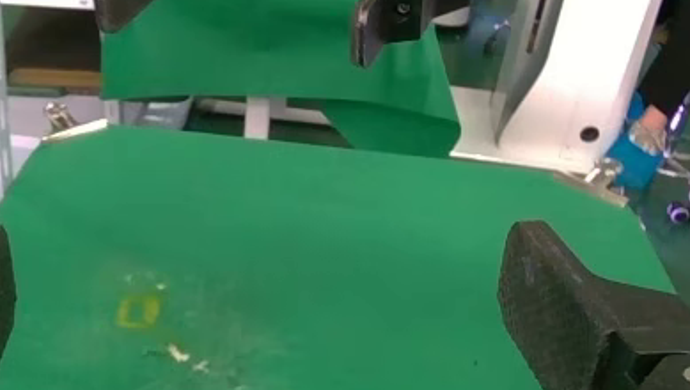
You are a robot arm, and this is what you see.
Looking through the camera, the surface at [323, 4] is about 56.1 inches away.
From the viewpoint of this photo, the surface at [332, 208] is 30.3 inches away.
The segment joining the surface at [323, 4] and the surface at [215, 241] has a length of 32.9 inches.
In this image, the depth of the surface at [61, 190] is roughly 28.1 inches.
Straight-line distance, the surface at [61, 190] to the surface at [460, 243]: 15.1 inches.
